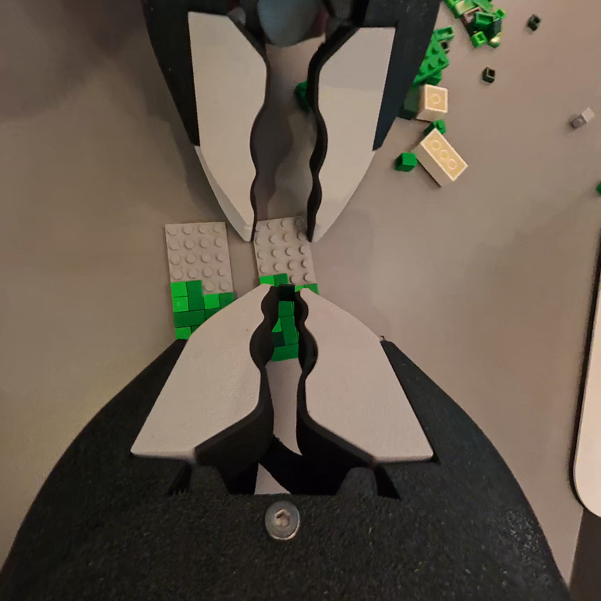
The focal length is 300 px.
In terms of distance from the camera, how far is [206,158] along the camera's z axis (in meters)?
0.129

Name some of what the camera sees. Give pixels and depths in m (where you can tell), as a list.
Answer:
- grey-brown tabletop (44, 187): 0.150 m
- dark green tile (284, 291)

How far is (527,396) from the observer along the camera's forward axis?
0.696 ft

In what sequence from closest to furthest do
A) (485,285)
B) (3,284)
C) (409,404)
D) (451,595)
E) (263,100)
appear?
1. (451,595)
2. (409,404)
3. (263,100)
4. (3,284)
5. (485,285)

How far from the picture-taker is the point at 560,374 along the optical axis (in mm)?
221

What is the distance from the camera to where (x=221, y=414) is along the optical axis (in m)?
0.069

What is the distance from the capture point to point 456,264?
208mm

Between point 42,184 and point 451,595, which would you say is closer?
point 451,595

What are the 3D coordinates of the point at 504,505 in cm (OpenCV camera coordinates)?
(3.7, 3.8, 5.6)

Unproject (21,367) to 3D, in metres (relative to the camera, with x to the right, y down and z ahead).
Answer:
(-0.138, 0.033, 0.139)

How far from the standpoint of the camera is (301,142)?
0.188 meters

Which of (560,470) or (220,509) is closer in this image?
(220,509)

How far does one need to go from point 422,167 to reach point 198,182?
145 millimetres

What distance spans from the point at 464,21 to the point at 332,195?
19.1 centimetres

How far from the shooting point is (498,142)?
0.226 meters

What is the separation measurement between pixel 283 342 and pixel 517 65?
0.266 metres

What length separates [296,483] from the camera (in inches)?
6.41

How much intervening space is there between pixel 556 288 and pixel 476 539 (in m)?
0.239
